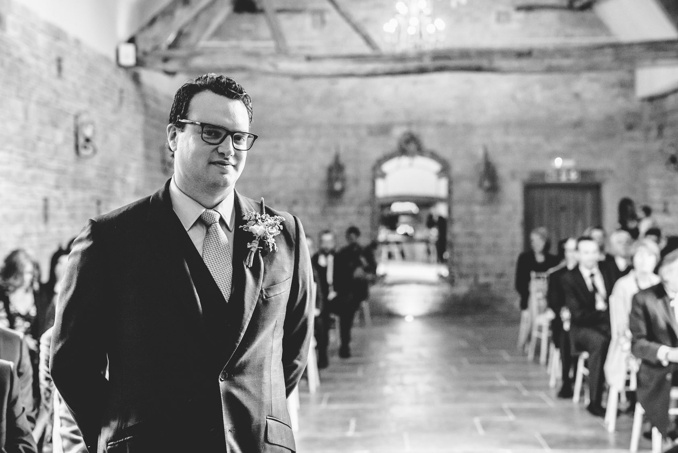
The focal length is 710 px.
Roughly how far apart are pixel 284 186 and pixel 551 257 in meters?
4.84

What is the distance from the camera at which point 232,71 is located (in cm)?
848

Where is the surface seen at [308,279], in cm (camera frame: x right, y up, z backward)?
(-8, -13, -177)

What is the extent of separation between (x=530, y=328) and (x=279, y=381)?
6790 millimetres

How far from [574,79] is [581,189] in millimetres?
1729

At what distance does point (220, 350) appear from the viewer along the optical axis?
148cm

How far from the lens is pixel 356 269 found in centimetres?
783

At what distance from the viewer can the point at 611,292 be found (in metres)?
5.55

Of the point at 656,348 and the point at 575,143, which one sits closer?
the point at 656,348

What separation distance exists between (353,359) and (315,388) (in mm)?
1414

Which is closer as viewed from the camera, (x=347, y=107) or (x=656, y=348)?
(x=656, y=348)

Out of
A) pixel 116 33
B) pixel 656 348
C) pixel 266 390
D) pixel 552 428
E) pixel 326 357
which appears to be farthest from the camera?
pixel 116 33

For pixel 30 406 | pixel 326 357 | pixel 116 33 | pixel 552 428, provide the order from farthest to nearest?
pixel 116 33, pixel 326 357, pixel 552 428, pixel 30 406

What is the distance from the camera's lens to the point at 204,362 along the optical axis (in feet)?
4.85

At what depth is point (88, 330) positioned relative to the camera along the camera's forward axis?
149 centimetres

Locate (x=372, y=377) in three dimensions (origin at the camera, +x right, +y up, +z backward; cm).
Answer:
(30, -135, -629)

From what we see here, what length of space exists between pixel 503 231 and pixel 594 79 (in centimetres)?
279

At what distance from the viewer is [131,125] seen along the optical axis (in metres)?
8.67

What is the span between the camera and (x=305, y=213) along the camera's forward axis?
36.9ft

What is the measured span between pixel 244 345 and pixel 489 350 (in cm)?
647

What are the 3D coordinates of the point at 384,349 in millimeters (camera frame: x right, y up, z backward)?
(500, -1350, -7733)

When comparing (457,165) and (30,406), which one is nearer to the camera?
(30,406)

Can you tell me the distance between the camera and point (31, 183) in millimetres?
6067
